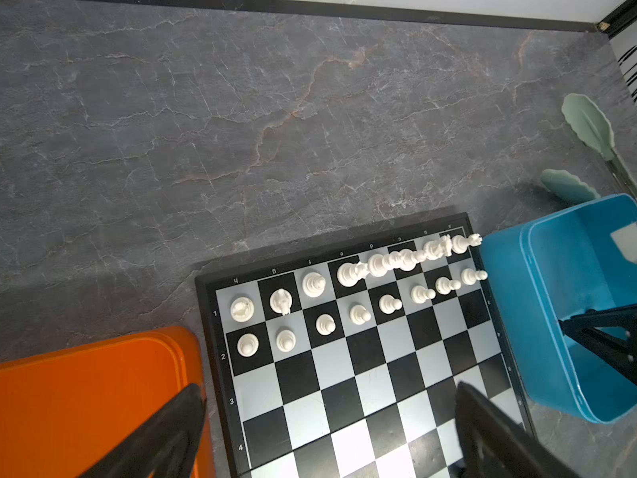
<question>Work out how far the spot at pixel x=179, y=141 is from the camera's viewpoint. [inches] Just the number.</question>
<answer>9.9</answer>
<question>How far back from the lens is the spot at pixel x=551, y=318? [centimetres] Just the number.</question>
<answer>23.6</answer>
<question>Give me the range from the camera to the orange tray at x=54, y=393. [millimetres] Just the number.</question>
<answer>194</answer>
